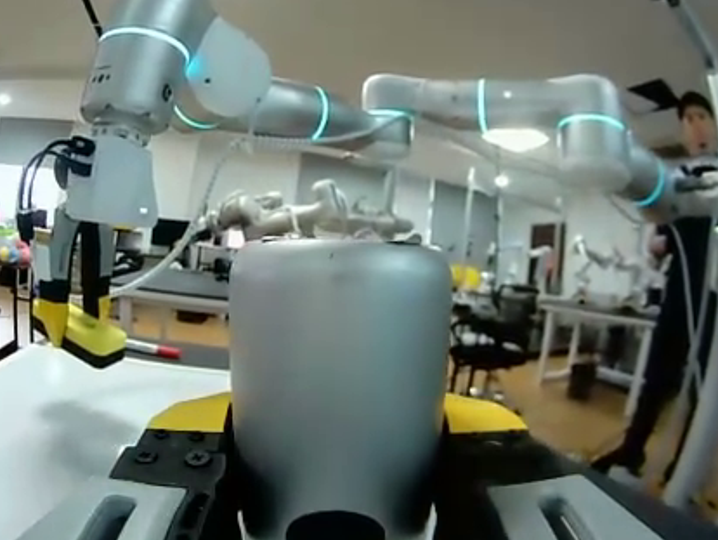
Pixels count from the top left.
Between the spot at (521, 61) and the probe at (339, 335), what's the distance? 3167 mm
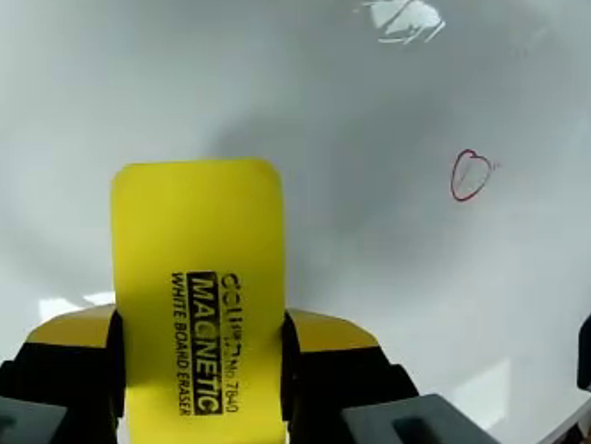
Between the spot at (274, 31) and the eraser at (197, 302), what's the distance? 171 mm
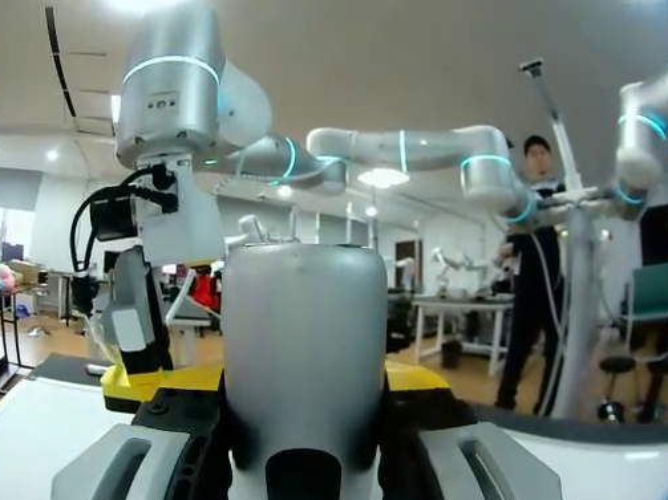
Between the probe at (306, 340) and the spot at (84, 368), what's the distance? 534 mm
